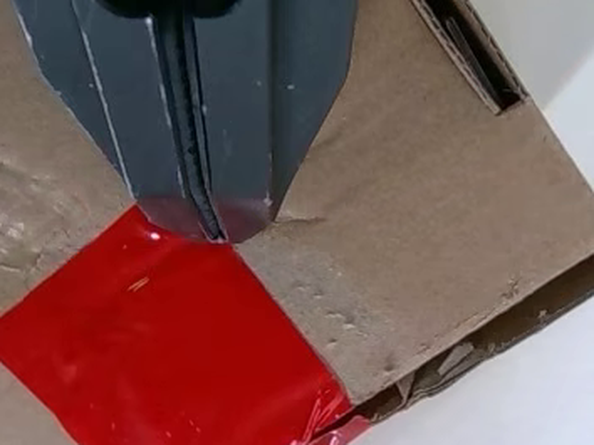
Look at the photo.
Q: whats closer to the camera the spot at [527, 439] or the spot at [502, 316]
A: The spot at [502, 316].
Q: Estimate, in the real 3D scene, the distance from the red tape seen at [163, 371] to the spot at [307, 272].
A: 32 mm.
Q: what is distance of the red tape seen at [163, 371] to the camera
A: 115 mm.
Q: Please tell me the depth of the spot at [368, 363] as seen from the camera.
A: 114 mm.
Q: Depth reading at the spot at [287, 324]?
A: 112 mm.
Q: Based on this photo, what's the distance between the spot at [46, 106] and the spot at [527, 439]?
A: 138 mm.
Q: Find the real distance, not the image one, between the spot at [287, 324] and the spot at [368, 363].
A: 16 mm.
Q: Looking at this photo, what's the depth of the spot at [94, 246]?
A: 109 mm.
